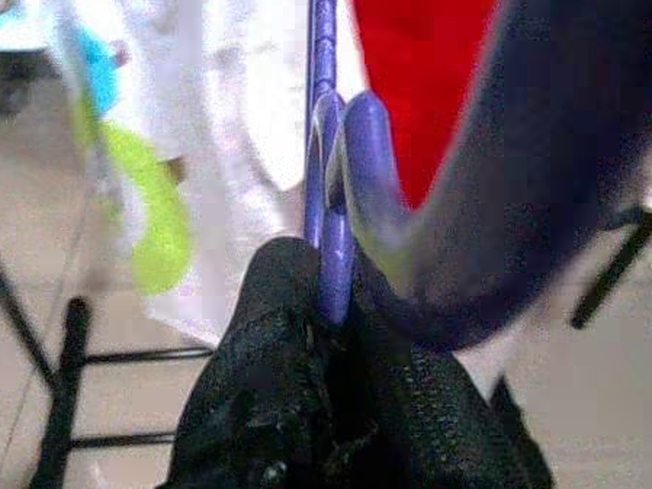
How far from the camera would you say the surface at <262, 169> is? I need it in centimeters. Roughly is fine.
43 centimeters from the camera.
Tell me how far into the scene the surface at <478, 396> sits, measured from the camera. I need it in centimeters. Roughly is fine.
I'd estimate 7 centimeters.
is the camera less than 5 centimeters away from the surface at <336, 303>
no
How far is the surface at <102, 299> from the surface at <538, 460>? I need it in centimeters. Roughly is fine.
My estimate is 72 centimeters.
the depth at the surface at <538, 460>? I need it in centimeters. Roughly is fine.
Somewhere near 86 centimeters.
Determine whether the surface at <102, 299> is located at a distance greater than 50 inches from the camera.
no
